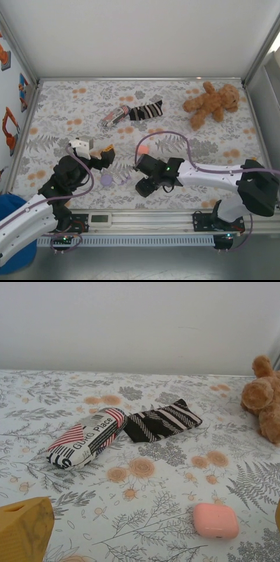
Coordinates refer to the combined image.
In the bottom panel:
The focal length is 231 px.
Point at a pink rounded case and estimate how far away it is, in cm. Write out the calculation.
Position in the image: (216, 520)
Edges: (193, 519), (238, 522)
Span in pixels = √((238 − 193)² + (522 − 519)²) = 45 px
Actual span ≈ 6.0 cm
Depth = focal length × actual span / span in pixels = 231 × 6.0 / 45 = 30.8 cm
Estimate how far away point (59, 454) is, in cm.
31.3
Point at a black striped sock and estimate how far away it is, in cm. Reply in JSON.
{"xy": [161, 420], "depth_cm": 45.2}
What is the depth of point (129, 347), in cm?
64.0
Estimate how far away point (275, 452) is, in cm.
48.2
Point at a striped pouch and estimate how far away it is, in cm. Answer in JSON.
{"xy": [89, 436], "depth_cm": 34.3}
